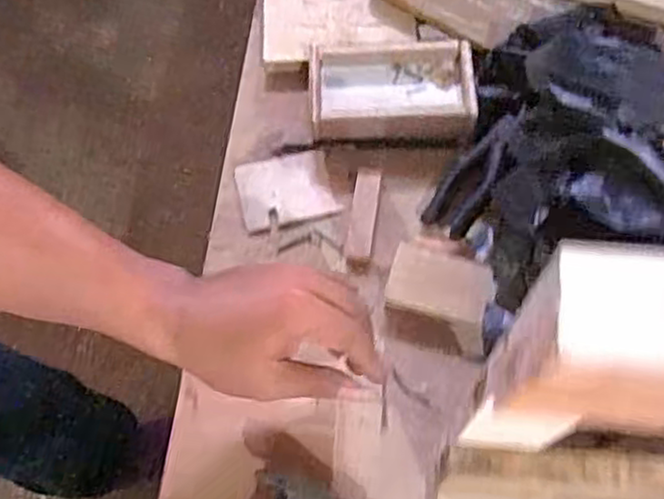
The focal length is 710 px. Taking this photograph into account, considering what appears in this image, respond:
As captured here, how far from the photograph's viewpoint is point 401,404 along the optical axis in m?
0.551

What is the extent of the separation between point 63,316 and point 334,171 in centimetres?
26.7

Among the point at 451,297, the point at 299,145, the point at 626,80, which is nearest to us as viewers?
the point at 626,80

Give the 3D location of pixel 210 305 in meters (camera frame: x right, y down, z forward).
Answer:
(-0.073, 0.033, 0.443)

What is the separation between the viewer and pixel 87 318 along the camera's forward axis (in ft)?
1.440

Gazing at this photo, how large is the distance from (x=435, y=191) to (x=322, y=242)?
105 mm

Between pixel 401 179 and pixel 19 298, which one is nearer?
pixel 19 298

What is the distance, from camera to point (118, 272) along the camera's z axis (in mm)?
435

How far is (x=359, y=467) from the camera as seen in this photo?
53.5 cm

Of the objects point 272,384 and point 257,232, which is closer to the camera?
point 272,384

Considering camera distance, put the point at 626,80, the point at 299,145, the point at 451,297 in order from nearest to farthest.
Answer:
the point at 626,80, the point at 451,297, the point at 299,145

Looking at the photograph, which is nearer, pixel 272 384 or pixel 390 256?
pixel 272 384

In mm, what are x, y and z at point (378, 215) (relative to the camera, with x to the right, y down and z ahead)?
(40, -30, 603)

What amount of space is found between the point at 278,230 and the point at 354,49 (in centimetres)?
18.5

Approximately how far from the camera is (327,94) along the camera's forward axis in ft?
2.074

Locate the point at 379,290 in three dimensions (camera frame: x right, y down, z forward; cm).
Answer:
(3.9, 3.2, 57.6)

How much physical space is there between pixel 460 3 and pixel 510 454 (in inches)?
15.91

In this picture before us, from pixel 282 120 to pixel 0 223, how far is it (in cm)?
28.6

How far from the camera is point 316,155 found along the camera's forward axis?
62.6cm

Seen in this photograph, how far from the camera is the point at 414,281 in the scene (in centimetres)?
57.4

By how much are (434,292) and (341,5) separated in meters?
0.293

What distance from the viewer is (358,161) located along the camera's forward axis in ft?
2.042

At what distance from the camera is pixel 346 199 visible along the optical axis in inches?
24.03
